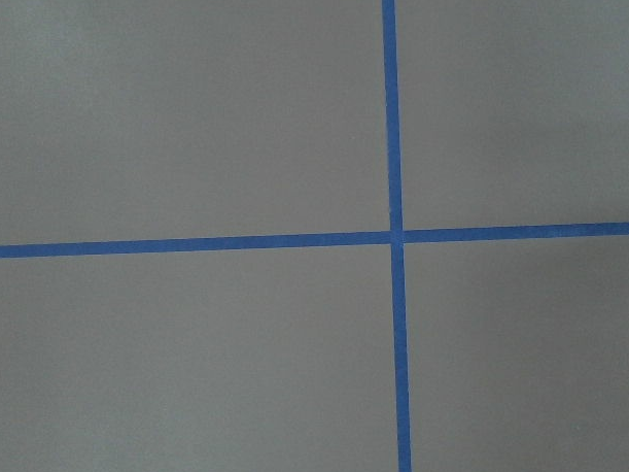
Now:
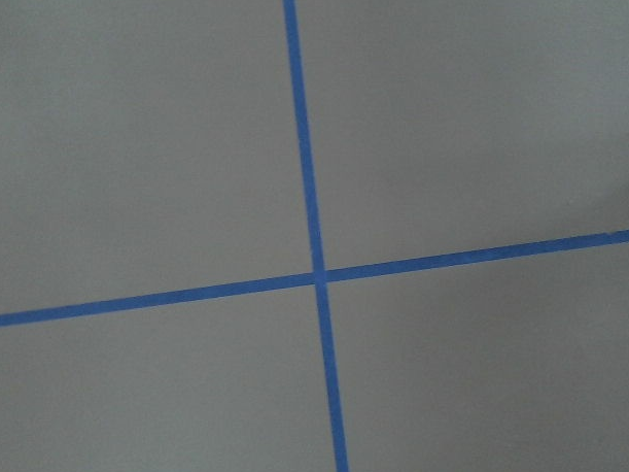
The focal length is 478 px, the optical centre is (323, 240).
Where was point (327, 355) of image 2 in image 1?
[396, 318]
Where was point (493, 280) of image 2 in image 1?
[578, 258]
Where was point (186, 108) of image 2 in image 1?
[274, 46]
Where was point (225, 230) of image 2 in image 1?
[303, 178]
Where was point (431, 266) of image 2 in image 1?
[515, 236]
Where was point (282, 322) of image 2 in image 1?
[353, 279]
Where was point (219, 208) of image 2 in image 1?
[299, 155]
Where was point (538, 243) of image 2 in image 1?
out of view
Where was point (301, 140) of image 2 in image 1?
[391, 91]
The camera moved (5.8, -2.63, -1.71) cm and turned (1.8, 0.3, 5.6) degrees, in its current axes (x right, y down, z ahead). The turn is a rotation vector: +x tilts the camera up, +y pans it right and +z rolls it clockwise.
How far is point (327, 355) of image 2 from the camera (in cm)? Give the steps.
Same point in image 1: (396, 318)
Lens distortion: small
Without the rotation = (396, 318) rotated by (-1.8, -0.3, -5.6) degrees = (402, 326)
Disparity in x = 402 - 327 = 75 px
Pixels from centre = 402 - 323 = 79 px
Depth = (focal length × move right - pixels from centre × move ahead) / disparity = (478 × 5.8 - 79 × (-1.71)) / 75 = (2772.4 - (-135.09)) / 75 = 2907.49 / 75 = 38.8 cm
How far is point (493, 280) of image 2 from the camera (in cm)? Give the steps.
Same point in image 1: (578, 258)
Lens distortion: small
Without the rotation = (578, 258) rotated by (-1.8, -0.3, -5.6) degrees = (576, 248)
Disparity in x = 576 - 493 = 83 px
Pixels from centre = 576 - 323 = 253 px
Depth = (focal length × move right - pixels from centre × move ahead) / disparity = (478 × 5.8 - 253 × (-1.71)) / 83 = (2772.4 - (-432.63)) / 83 = 3205.03 / 83 = 38.6 cm
